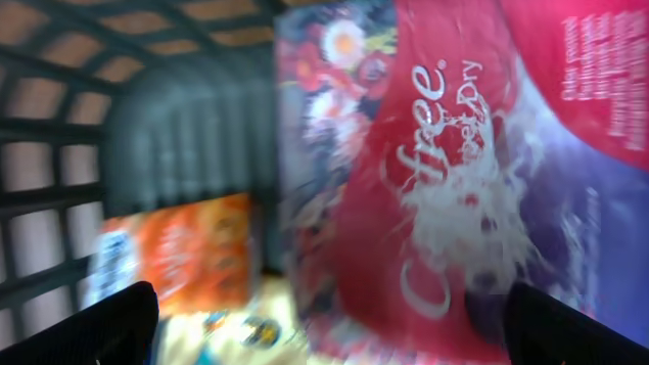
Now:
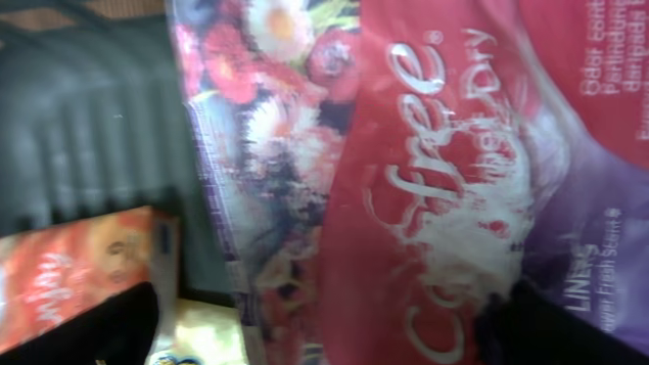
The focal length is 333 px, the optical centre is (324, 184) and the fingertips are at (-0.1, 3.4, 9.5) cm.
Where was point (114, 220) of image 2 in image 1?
[221, 202]
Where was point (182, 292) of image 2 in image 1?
[265, 268]
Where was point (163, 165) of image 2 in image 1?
[250, 164]
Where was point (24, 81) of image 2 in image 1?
[148, 93]
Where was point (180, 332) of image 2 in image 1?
[263, 298]
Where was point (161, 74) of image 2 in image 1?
[254, 88]
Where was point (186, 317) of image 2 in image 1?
[267, 287]
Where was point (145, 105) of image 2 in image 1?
[238, 114]
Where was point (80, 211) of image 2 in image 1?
[179, 199]
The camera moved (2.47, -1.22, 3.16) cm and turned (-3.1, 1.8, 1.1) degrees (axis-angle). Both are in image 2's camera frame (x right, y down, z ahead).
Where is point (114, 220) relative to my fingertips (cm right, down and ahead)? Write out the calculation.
Same point in image 1: (221, 202)
Lens distortion: small
Without the rotation = (221, 202) rotated by (3.1, -1.8, -1.1) degrees = (210, 186)
Shift in x = 210 - 114 = 96 px
Pixels from centre = 210 - 324 = -114 px
Depth = (focal length · move right - pixels from centre · move ahead) / shift = (333 · 2.47 - (-114) · 3.16) / 96 = (822.51 - (-360.24)) / 96 = 1182.75 / 96 = 12.3 cm
Right of the camera = (x - centre x) · depth / focal length = (114 - 324) · 12.3 / 333 = -7.8 cm
Down from the camera = (y - centre y) · depth / focal length = (220 - 184) · 12.3 / 333 = 1.3 cm
From the fingertips = (right, down, depth) - fingertips = (-7.8, 1.3, 12.3) - (-0.1, 3.4, 9.5) = (-7.7, -2.1, 2.8) cm
Is that point where the fingertips would close? no
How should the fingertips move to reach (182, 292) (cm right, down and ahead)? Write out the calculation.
Same point in image 1: (265, 268)
Lens distortion: small
Without the rotation = (265, 268) rotated by (3.1, -1.8, -1.1) degrees = (256, 251)
Shift in x = 256 - 182 = 74 px
Pixels from centre = 256 - 324 = -68 px
Depth = (focal length · move right - pixels from centre · move ahead) / shift = (333 · 2.47 - (-68) · 3.16) / 74 = (822.51 - (-214.88)) / 74 = 1037.39 / 74 = 14.0 cm
Right of the camera = (x - centre x) · depth / focal length = (182 - 324) · 14.0 / 333 = -6.0 cm
Down from the camera = (y - centre y) · depth / focal length = (292 - 184) · 14.0 / 333 = 4.5 cm
From the fingertips = (right, down, depth) - fingertips = (-6.0, 4.5, 14.0) - (-0.1, 3.4, 9.5) = (-5.9, 1.1, 4.5) cm
Is that point where the fingertips would close? no
